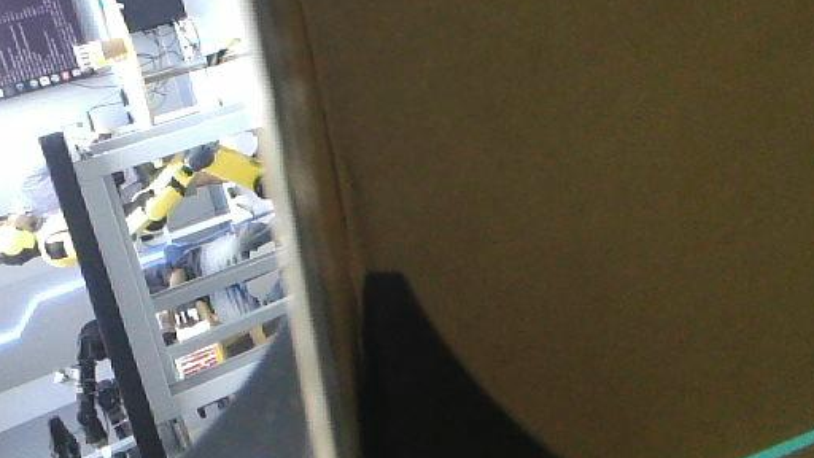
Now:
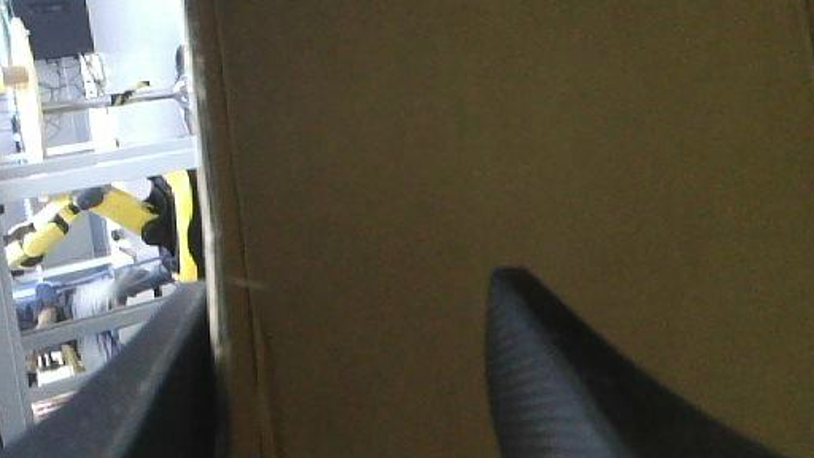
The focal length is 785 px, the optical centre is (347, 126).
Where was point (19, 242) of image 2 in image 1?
[142, 208]
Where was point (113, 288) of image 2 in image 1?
[236, 243]
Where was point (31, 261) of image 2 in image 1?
[155, 225]
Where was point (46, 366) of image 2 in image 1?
[184, 323]
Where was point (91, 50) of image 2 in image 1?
[183, 15]
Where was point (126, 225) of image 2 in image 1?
[239, 181]
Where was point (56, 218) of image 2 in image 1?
[172, 182]
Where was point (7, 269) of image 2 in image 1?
[131, 236]
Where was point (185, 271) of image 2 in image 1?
hidden
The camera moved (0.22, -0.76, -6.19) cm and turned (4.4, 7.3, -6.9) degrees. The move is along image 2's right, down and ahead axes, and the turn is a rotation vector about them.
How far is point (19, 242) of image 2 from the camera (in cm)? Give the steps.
Match in image 1: (142, 208)
Lens distortion: small
Without the rotation = (142, 208) rotated by (-4.4, -7.3, 6.9) degrees = (16, 242)
Parallax in x = 16 − 19 = -3 px, too small to triangulate
Depth ≈ 326.8 cm
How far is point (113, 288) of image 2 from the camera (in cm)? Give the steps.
Match in image 1: (236, 243)
Lens distortion: small
Without the rotation = (236, 243) rotated by (-4.4, -7.3, 6.9) degrees = (112, 289)
Parallax in x = 112 − 113 = -1 px, too small to triangulate
Depth ≈ 353.0 cm
